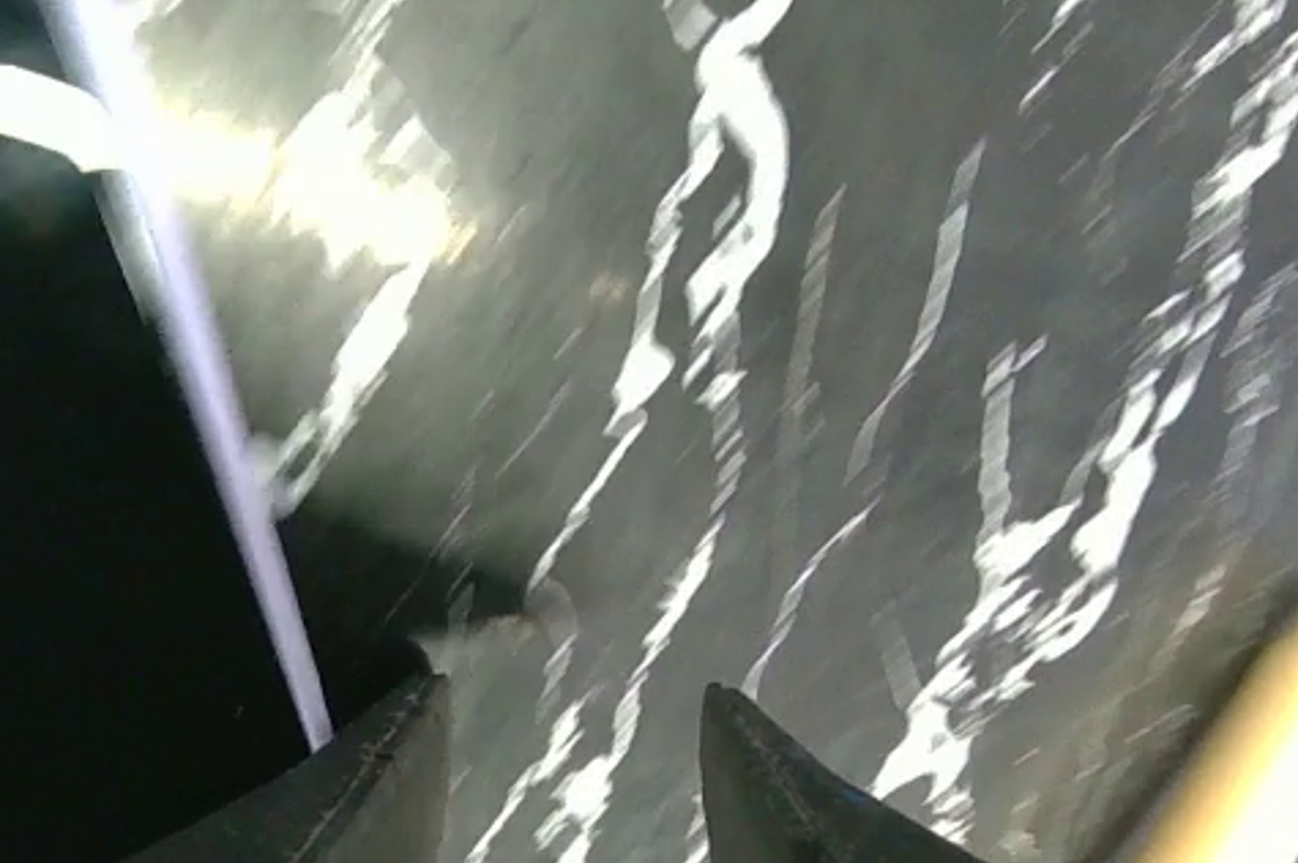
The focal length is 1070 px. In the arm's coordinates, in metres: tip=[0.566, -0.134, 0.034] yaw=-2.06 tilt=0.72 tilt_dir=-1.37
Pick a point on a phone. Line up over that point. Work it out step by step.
Phone: at (17, 634)
Spot straight below the gripper: (528, 672)
Error right in the image ≈ -0.064 m
Error up in the image ≈ 0.026 m
Image right, in the arm's axes = (cos(yaw), sin(yaw)) = (cos(-2.06), sin(-2.06)) = (-0.470, -0.883)
Image up, in the arm's axes = (-sin(yaw), cos(yaw)) = (0.883, -0.470)
Move = error right × image right + error up × image up = -0.064 × (-0.470, -0.883) + 0.026 × (0.883, -0.470) = (0.053, 0.044) m
New position = tip + move = (0.566, -0.134) + (0.053, 0.044) = (0.619, -0.090) m
Distance to move = √(0.053² + 0.044²) = 0.069 m
Lined up to begin with (within 0.02 m)? 0.069 ≥ 0.02, so no
